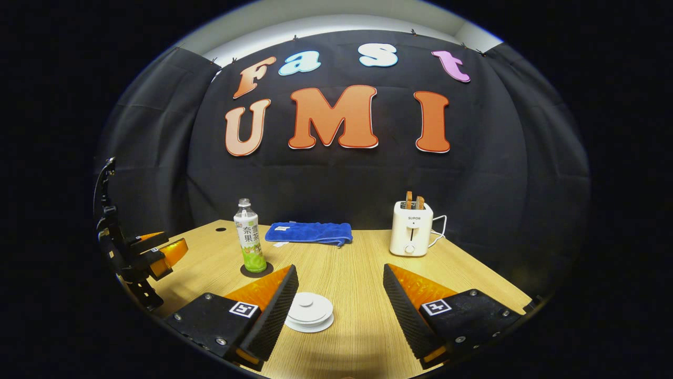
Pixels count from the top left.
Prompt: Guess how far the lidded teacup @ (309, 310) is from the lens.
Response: 185mm.

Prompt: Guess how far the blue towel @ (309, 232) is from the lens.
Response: 647mm.

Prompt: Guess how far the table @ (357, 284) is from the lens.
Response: 340mm.

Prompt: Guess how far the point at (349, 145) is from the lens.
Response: 661mm.

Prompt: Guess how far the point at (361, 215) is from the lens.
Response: 734mm.

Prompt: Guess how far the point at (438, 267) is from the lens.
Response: 373mm.

